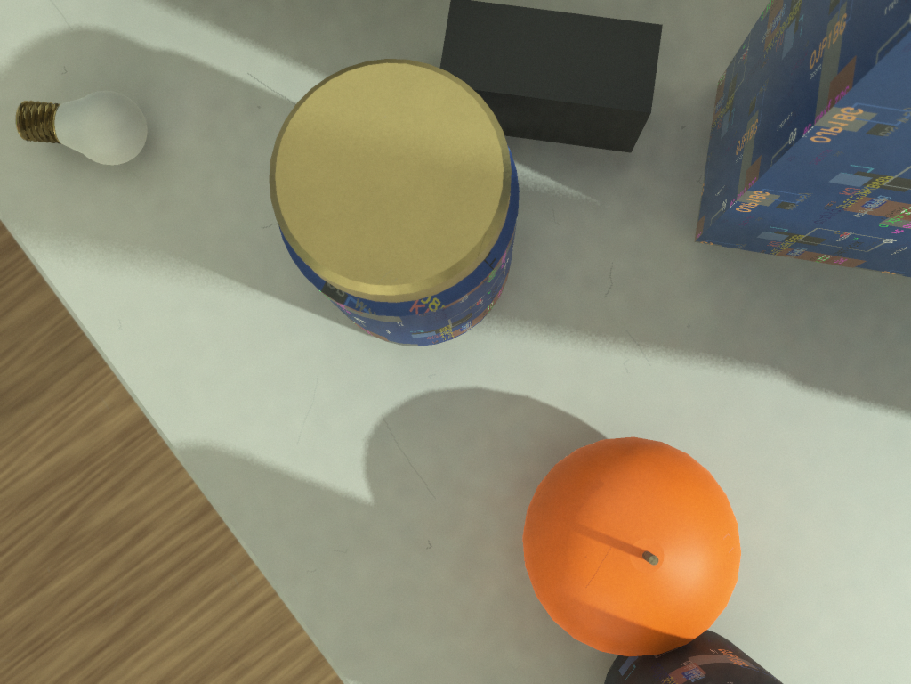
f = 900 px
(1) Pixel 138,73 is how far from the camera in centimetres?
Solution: Close to 32.6 centimeters.
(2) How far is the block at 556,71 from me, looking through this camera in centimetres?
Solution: That's 28.2 centimeters.
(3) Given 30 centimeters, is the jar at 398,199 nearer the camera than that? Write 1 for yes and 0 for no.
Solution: 1
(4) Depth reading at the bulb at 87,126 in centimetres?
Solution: It's about 29.9 centimeters away.
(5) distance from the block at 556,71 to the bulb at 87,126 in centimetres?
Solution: 15.5 centimeters or so.
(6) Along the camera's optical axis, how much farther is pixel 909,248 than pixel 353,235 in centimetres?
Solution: Pixel 909,248 is 5.8 centimeters farther back.
